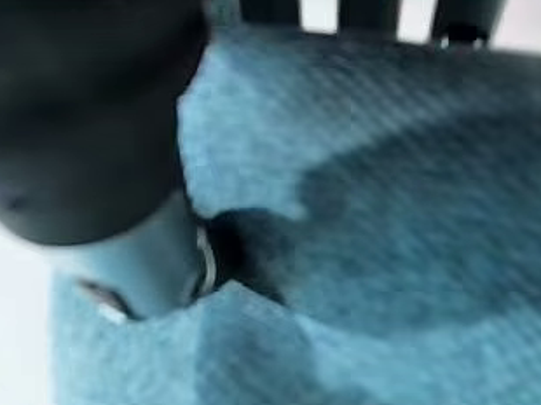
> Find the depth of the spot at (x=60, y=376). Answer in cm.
10.7
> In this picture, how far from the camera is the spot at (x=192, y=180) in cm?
10.8
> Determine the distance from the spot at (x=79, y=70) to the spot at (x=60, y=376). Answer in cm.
6.8
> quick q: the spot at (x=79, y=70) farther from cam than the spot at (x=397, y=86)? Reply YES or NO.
NO.
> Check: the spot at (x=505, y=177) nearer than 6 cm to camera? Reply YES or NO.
NO.
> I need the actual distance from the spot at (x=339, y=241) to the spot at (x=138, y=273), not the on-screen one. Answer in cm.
3.2
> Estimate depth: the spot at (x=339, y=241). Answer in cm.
8.9
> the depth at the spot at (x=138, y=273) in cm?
8.8
